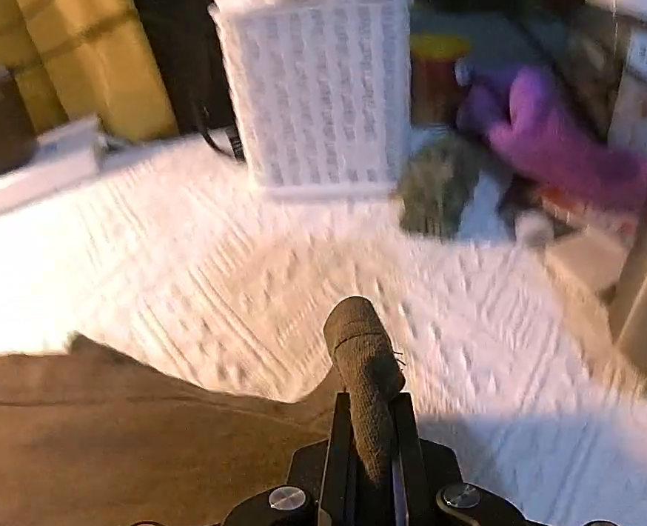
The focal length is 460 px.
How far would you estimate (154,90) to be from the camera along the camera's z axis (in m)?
0.325

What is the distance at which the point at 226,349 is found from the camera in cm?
19.4

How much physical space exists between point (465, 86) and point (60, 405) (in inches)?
12.10

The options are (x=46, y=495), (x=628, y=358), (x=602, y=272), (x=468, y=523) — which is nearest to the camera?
(x=468, y=523)

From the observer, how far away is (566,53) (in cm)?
22.6

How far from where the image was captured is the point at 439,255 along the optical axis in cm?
22.1

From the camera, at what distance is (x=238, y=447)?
0.143 meters

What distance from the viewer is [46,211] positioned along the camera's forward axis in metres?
0.300

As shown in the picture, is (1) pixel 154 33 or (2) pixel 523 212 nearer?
(2) pixel 523 212

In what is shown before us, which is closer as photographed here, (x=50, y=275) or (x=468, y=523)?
(x=468, y=523)

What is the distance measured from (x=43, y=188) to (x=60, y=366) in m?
0.208

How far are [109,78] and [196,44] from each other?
0.073 meters

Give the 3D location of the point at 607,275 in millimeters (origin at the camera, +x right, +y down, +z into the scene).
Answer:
(134, 4, 185)

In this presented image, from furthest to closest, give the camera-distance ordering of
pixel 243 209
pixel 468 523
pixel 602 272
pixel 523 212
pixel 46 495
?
pixel 243 209 > pixel 523 212 > pixel 602 272 > pixel 46 495 > pixel 468 523

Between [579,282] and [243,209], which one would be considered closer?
[579,282]

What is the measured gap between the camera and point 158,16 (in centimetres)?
28.1

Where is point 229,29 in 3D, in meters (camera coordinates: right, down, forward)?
(-0.050, -0.117, 0.204)

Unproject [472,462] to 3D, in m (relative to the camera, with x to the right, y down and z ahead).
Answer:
(0.052, 0.071, 0.144)

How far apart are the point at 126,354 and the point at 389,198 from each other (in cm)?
16.6

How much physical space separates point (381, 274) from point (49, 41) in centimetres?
31.7

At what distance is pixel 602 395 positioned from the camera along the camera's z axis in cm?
15.3

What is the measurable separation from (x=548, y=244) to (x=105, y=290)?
0.771 ft

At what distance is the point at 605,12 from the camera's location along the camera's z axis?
0.640 ft
